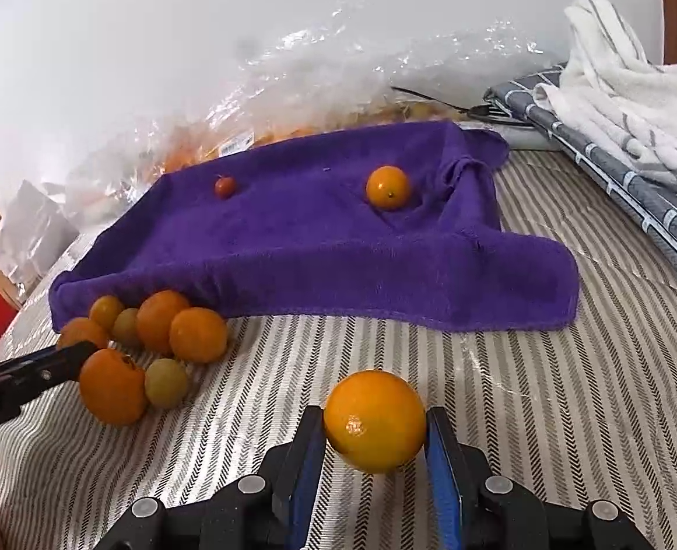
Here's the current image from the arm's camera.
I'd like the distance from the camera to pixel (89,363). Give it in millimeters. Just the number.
152
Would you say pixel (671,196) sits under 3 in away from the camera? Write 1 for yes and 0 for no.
0
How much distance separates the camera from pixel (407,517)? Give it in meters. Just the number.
0.100
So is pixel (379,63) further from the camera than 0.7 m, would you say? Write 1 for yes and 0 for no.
0
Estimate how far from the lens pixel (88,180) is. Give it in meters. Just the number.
0.448
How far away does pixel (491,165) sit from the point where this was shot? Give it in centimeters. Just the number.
28.2
